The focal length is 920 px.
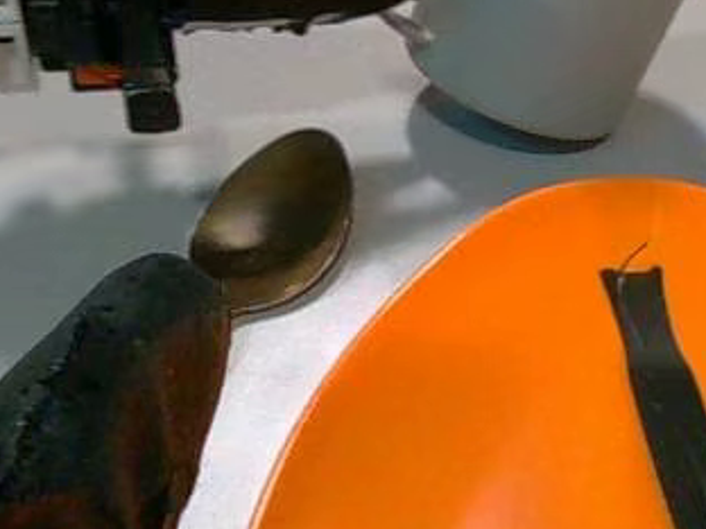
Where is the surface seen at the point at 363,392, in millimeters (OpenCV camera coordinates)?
(3, 29, 211)

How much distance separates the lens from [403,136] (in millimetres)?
300

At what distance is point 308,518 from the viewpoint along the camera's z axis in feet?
0.618

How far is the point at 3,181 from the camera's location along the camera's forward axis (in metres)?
0.285

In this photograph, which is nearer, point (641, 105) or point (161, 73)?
point (161, 73)

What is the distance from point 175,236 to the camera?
27.1 centimetres

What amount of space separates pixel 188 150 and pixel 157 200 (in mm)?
25

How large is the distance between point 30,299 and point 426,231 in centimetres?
10.7

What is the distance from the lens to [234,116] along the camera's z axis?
0.308 metres

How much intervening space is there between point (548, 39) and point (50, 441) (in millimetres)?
221

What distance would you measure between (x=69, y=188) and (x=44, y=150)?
0.071ft

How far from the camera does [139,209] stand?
27.8 centimetres

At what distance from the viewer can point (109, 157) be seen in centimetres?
29.4

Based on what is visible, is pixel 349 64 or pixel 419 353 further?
pixel 349 64

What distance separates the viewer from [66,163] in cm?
29.1

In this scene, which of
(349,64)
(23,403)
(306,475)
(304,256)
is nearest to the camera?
(23,403)

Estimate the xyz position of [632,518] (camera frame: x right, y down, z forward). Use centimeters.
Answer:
(6.2, 5.6, 20.0)

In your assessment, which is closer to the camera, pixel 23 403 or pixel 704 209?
pixel 23 403

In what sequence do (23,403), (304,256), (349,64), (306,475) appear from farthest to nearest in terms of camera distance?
1. (349,64)
2. (304,256)
3. (306,475)
4. (23,403)

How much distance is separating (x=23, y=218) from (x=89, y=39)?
0.071m

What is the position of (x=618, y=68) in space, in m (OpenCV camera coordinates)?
(0.081, -0.060, 0.271)

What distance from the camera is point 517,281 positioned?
236 millimetres
